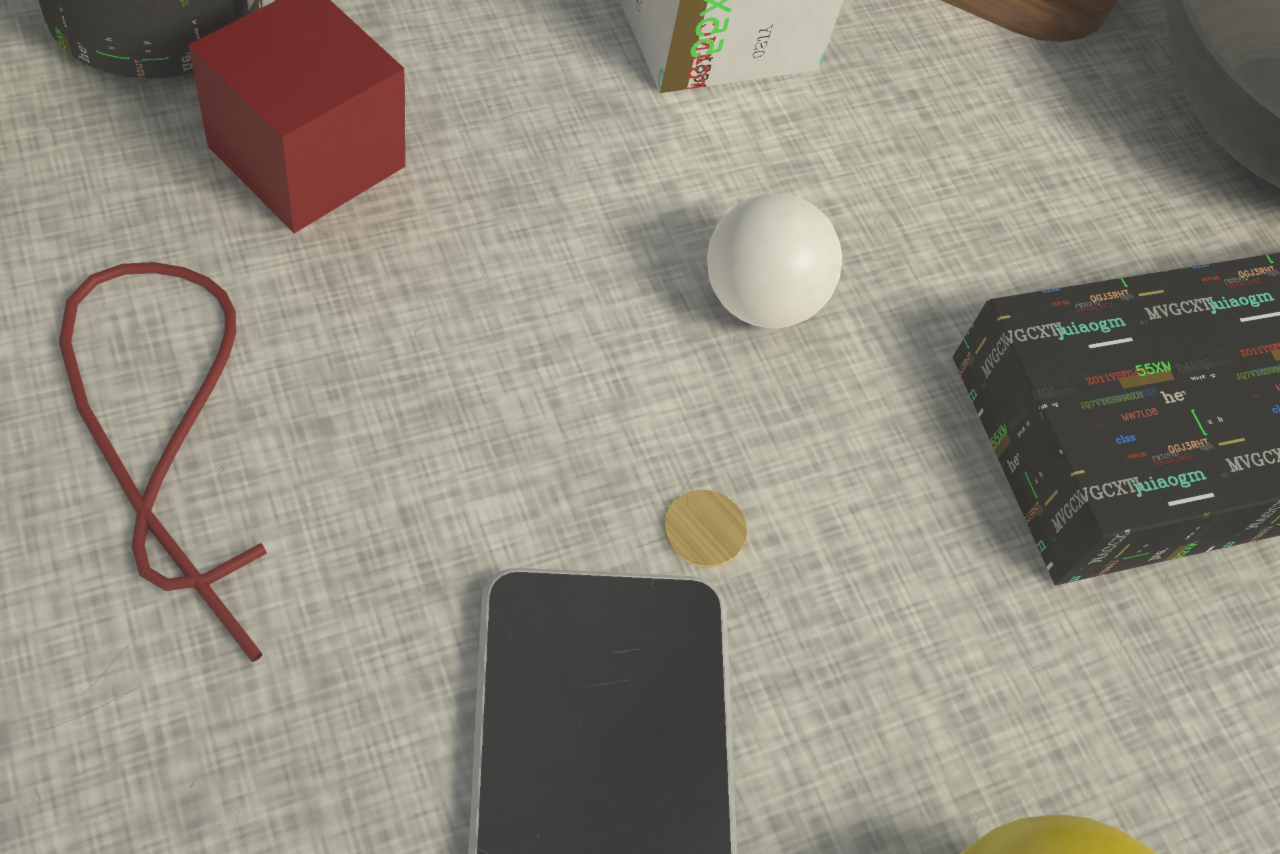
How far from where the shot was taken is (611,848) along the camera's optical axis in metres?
0.352

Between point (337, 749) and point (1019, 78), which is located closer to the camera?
point (337, 749)

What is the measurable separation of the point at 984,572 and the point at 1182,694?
6.7 cm

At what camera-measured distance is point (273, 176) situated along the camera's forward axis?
1.407 ft

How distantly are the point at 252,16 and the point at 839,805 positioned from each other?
29.4cm

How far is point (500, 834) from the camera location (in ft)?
1.149

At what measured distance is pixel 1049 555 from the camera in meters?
0.418

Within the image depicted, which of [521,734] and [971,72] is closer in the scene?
[521,734]

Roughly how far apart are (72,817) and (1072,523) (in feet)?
0.931

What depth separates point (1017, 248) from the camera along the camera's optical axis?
0.485 m

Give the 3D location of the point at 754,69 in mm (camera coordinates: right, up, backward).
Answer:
(42, 131, -502)

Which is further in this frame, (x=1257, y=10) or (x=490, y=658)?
(x=1257, y=10)

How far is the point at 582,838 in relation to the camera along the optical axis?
1.157 ft

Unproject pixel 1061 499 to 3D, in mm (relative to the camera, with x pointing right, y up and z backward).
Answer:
(124, -21, -406)

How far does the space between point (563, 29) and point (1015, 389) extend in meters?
0.215

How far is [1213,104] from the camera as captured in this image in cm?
48.0

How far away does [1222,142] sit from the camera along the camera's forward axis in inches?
19.59
